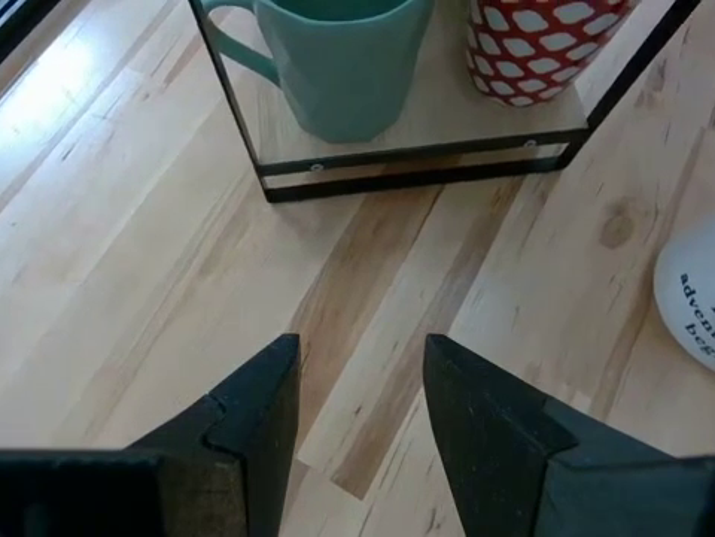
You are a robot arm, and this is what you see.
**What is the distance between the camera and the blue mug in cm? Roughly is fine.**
Approximately 21 cm

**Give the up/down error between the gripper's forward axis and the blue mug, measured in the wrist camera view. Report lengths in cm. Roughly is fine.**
Up 8 cm

